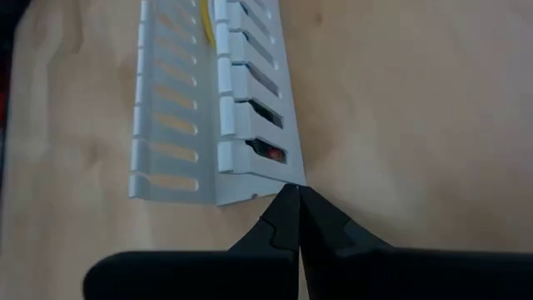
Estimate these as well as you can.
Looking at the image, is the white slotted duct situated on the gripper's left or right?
left
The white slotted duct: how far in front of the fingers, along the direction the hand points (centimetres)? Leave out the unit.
6.0
